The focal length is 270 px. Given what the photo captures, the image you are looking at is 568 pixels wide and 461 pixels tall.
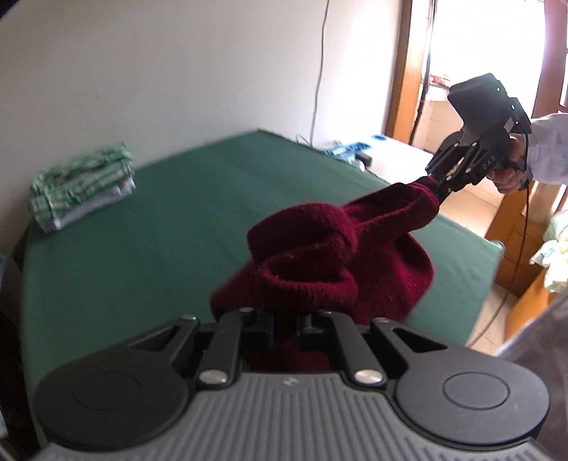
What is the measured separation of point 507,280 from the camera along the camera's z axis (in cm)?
117.6

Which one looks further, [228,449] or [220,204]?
[220,204]

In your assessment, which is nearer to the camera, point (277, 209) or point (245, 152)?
point (277, 209)

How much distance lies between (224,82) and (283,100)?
208 mm

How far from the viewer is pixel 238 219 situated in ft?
1.384

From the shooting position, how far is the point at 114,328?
0.250m

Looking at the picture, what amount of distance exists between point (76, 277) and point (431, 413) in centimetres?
44.5

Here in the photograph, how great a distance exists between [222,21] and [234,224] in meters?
0.568

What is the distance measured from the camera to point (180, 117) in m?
0.603

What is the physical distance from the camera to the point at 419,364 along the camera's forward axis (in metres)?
0.062

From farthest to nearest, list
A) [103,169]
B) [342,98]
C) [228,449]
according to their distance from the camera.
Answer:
[342,98] > [103,169] > [228,449]

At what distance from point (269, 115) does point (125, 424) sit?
831 mm

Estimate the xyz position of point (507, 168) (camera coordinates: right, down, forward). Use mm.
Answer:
(256, -79, 234)

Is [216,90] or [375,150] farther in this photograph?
[375,150]

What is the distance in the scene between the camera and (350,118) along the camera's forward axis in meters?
0.962

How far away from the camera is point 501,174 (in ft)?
0.795

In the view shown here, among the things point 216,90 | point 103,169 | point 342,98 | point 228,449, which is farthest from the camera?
point 342,98

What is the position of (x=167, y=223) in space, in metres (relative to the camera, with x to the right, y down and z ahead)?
(-0.210, -0.020, 0.414)

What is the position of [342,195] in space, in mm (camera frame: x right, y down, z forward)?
(92, -73, 483)

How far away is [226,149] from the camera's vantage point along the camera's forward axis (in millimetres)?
668

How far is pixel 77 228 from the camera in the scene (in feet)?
1.311

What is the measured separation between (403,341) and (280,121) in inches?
32.40

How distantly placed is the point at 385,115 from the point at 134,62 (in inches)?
40.31
